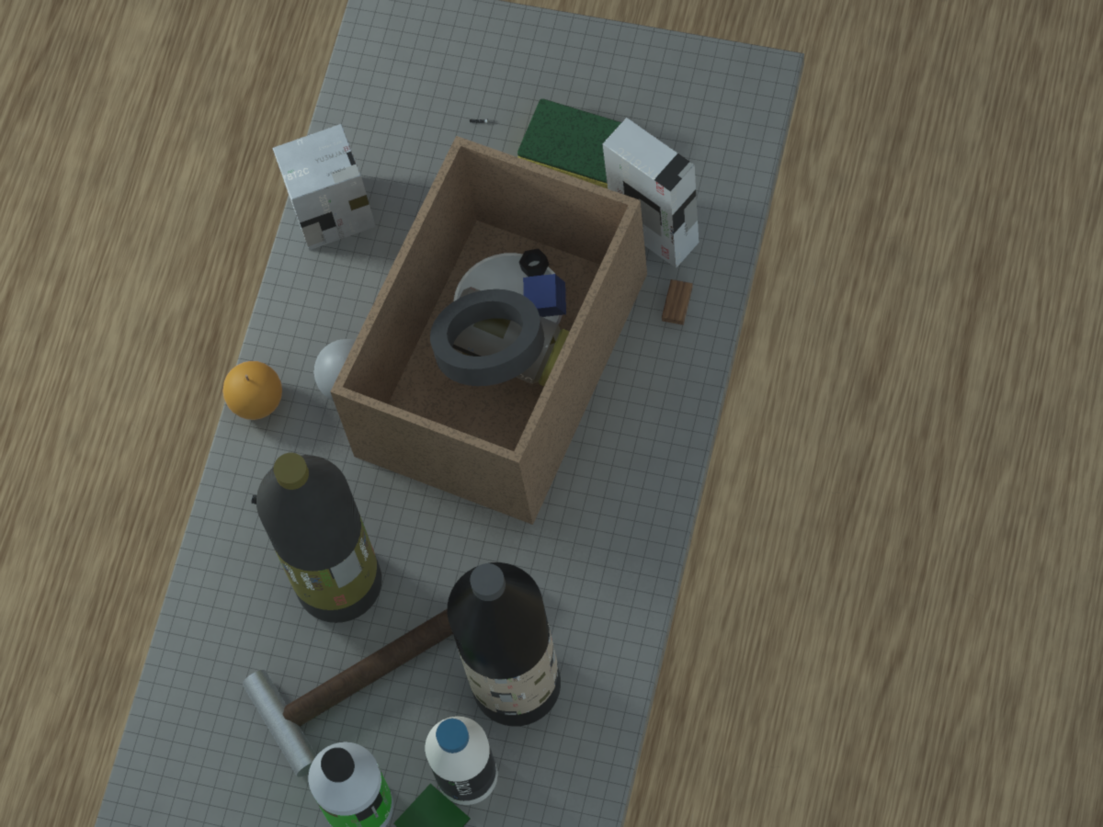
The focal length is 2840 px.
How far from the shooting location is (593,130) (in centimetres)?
299.4

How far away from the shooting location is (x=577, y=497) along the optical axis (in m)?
2.866

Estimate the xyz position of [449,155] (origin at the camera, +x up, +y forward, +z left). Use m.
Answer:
(0.258, 2.834, 0.102)

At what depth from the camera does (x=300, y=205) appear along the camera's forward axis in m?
2.902

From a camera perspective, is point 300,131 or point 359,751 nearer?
point 359,751

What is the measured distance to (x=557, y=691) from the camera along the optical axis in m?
2.773

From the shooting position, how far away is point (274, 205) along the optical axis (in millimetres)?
3968

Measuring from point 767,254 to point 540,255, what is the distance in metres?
1.018

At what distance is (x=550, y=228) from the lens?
2.930 m

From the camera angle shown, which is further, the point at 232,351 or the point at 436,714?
the point at 232,351

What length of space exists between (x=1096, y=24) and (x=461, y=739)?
1.811 meters

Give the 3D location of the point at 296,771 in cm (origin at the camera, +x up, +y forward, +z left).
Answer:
(-34.8, 275.6, 24.8)

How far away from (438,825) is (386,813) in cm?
5.3

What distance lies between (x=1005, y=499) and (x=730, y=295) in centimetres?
91.4

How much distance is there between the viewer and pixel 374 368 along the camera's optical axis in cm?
282.7

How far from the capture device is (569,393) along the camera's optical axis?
2.804m

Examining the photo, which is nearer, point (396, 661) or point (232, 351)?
point (396, 661)

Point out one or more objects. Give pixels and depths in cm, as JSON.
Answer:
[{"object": "box", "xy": [655, 188], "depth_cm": 281.6}]
